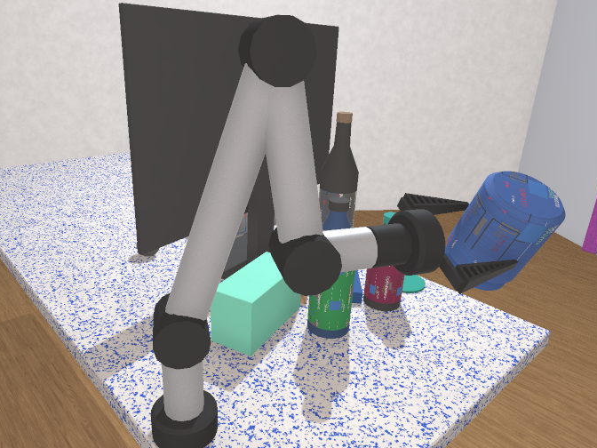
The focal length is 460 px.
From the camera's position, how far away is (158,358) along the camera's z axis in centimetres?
44.9

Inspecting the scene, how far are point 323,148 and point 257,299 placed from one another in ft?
1.793

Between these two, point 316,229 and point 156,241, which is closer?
point 316,229

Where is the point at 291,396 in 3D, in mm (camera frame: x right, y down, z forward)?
(-9, 221, 592)

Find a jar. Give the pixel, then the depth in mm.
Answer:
[505,224], 492 mm

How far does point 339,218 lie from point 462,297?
342 millimetres

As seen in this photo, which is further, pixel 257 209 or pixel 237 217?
pixel 257 209

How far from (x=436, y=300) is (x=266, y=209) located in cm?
35.8

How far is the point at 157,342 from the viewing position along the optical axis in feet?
1.452

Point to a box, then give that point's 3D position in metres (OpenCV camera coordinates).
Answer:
[251,306], at (-0.064, 0.112, 0.632)

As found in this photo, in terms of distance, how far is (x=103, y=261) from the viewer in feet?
2.990

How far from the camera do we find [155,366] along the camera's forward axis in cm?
62.8

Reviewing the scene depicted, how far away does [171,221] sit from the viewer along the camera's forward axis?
738mm

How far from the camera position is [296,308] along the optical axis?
77.9 centimetres

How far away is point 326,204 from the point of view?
0.931m

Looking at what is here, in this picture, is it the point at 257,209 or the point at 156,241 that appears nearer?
the point at 156,241

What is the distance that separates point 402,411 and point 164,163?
47.8cm

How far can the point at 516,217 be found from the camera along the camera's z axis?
0.482 meters

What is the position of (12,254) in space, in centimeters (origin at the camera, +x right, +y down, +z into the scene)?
(-58.2, 6.2, 91.7)
